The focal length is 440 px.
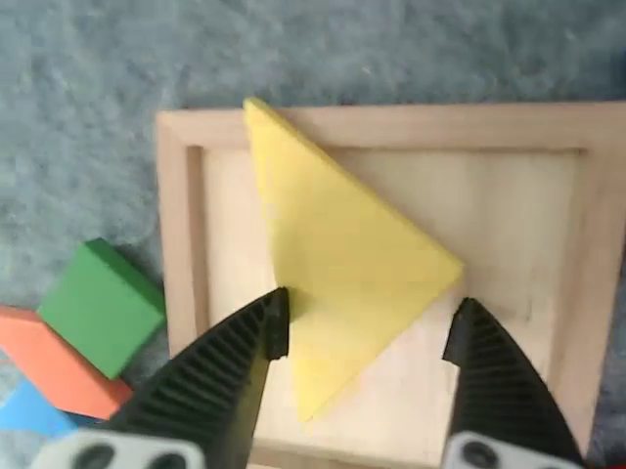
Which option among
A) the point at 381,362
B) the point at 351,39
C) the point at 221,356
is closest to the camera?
the point at 221,356

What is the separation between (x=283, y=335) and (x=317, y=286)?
21 mm

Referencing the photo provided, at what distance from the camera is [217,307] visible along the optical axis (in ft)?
0.51

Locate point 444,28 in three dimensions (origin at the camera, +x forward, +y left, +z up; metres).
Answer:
(0.116, -0.035, 0.052)

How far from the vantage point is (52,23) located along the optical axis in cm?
14.8

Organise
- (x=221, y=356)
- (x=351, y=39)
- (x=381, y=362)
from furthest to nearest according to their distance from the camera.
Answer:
1. (x=381, y=362)
2. (x=351, y=39)
3. (x=221, y=356)

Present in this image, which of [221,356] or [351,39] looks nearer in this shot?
[221,356]

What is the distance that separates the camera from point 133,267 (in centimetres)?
16.0

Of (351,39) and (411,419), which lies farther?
(411,419)

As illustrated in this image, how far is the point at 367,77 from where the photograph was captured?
0.12m

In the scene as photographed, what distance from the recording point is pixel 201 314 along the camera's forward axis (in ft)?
0.51

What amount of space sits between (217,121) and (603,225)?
0.359 ft

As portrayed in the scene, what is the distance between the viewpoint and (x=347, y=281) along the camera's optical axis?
0.13 meters

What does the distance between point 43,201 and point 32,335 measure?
0.165 feet

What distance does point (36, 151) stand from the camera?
16.4 centimetres

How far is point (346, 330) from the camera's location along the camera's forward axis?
135mm

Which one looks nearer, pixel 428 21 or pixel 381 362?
pixel 428 21

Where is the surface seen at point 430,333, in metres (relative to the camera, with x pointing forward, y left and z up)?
(0.137, -0.038, -0.032)

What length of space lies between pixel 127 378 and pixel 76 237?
58 millimetres

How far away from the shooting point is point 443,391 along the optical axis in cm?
14.1

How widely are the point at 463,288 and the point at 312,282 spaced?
44 mm

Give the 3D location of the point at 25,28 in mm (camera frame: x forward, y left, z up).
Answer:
(151, 96, 69)
